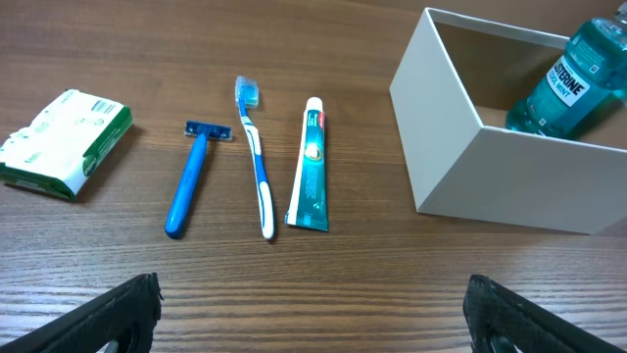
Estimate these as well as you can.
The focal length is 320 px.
Lateral shift needed to align the end effector with the teal mouthwash bottle in centimeters? Answer: I'd say 25.1 cm to the right.
What vertical jog, in the gripper's frame, puts the fingertips in line with the teal mouthwash bottle in centimeters? Answer: A correction of 3.0 cm up.
How far off are the gripper fingertips from the toothpaste tube at (306, 215) in centimeters? Answer: Distance is 15.8 cm.
Test item: indicate whether the blue toothbrush at (247, 91) is located left or right of the gripper. Answer: Left, I think.
Would you say the green packet at (53, 153) is less than 50 cm from the gripper's fingertips? True or false? Answer: True
distance camera the teal mouthwash bottle
I need it in centimeters. Answer: About 29.0 cm from the camera.
